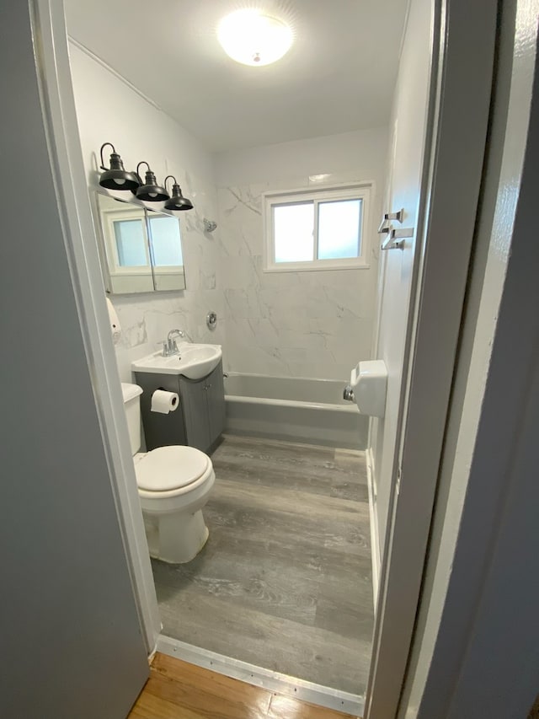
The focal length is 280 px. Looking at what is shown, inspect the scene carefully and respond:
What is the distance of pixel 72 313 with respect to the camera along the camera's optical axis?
0.69 metres

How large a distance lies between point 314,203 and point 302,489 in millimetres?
2543

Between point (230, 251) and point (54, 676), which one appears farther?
point (230, 251)

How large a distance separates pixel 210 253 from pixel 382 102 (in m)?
1.79

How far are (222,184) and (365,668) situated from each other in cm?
351

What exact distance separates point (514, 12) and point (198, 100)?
2.21m

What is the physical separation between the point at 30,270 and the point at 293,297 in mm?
2474

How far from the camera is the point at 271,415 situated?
2.52 meters

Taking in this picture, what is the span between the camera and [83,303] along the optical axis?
732 mm

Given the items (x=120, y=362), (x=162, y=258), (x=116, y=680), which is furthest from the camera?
(x=162, y=258)

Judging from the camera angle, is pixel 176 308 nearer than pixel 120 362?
No

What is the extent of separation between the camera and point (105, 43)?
146cm

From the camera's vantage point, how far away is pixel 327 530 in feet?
5.37

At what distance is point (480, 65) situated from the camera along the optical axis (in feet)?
1.40

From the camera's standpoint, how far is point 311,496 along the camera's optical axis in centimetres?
190

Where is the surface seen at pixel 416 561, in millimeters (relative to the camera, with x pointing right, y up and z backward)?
(341, -469, -654)

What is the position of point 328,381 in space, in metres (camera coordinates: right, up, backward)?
(0.62, -0.23, -2.96)

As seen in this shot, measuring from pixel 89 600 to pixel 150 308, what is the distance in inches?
66.8

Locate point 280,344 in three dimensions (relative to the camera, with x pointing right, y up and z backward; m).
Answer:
(0.11, 0.16, -3.06)

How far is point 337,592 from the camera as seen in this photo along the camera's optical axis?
4.32 ft

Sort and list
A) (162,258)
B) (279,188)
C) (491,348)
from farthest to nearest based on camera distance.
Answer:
(279,188), (162,258), (491,348)

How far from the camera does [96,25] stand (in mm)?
1350

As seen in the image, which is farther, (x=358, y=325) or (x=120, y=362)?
(x=358, y=325)
